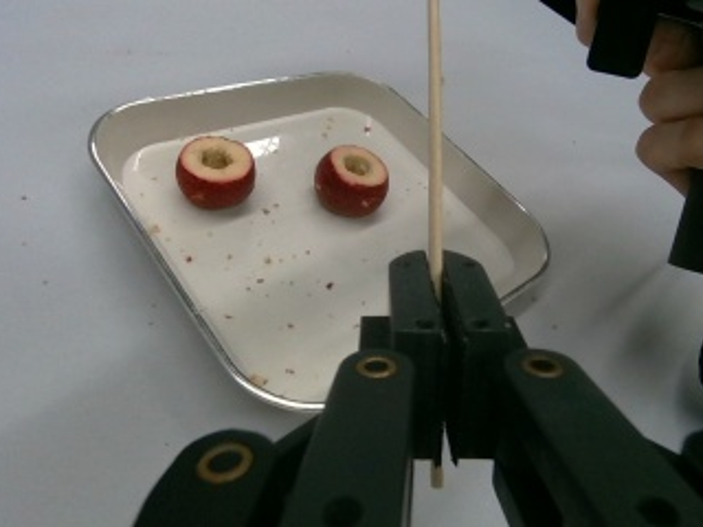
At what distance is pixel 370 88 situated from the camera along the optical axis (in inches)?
10.08

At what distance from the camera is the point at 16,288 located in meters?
0.156

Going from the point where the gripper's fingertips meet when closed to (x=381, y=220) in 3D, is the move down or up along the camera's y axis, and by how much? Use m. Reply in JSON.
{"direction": "up", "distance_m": 0.026}

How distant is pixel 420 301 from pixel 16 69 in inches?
9.08

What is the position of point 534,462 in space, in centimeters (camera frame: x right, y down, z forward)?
(2.3, 2.5, 5.9)

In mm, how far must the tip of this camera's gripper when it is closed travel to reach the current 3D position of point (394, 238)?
96

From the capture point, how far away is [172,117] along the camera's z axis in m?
0.208

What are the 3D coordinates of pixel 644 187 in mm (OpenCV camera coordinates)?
(189, -49, 294)

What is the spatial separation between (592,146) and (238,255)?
255 millimetres

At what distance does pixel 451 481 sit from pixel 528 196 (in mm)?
166

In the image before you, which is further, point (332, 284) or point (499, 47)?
point (499, 47)

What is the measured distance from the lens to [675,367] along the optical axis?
0.659ft

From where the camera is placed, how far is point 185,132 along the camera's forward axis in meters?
0.214

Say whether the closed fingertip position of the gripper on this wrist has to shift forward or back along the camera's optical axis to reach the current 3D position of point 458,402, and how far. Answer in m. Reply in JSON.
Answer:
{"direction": "back", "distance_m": 0.035}

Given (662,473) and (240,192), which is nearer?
(662,473)

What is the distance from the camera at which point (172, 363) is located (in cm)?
15.2

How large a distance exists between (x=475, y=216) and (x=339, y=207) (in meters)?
0.072

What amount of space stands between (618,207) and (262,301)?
0.720 feet

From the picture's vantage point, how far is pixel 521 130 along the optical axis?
301mm

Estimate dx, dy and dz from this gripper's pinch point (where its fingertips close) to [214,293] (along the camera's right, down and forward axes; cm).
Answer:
(-6.4, 0.3, 5.6)

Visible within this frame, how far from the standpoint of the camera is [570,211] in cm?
25.8

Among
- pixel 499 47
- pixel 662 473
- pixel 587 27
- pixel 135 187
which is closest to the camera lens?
pixel 662 473

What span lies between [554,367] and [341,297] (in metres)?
0.116

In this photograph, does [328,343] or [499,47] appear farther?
[499,47]

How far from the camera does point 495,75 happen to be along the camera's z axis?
0.343 m

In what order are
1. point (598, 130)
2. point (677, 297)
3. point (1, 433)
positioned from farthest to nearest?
point (598, 130)
point (677, 297)
point (1, 433)

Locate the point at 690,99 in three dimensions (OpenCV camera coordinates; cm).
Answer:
(10.4, -5.0, 13.9)
